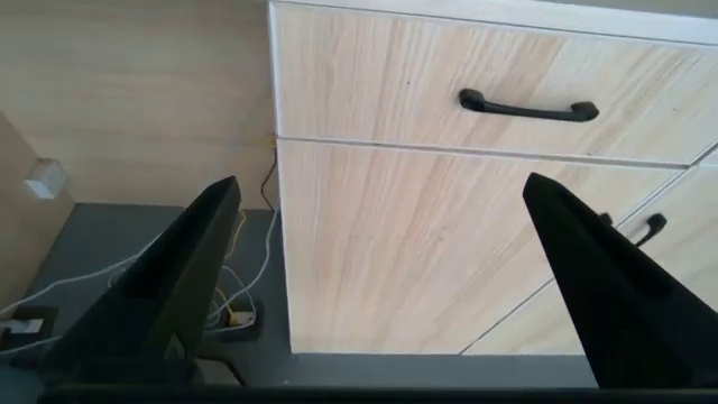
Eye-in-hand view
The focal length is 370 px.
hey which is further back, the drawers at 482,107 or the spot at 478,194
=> Of the pair the drawers at 482,107 and the spot at 478,194, the one farther out is the spot at 478,194.
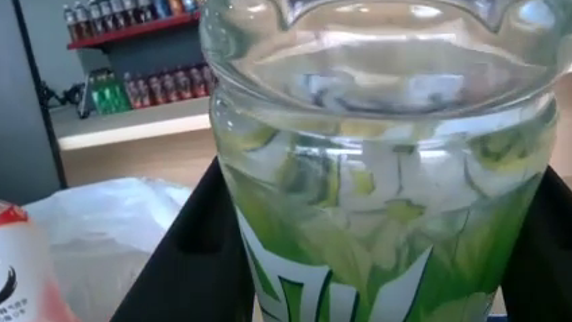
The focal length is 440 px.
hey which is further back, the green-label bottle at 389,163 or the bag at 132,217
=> Of the pair the green-label bottle at 389,163 and the bag at 132,217, the one farther out is the bag.
